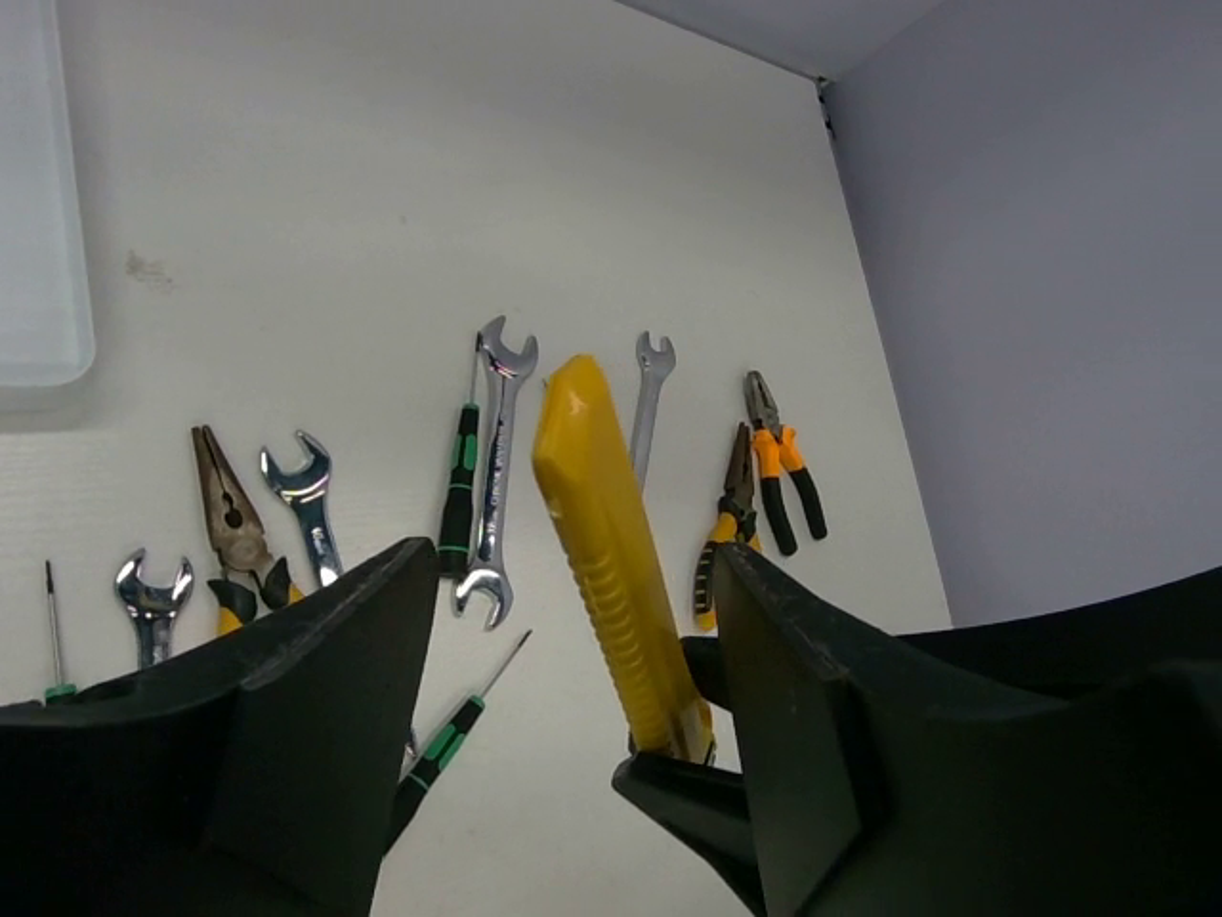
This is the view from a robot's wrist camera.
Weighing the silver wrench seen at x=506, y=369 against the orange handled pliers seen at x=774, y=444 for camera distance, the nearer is the silver wrench.
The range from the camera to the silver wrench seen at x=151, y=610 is 0.308 metres.
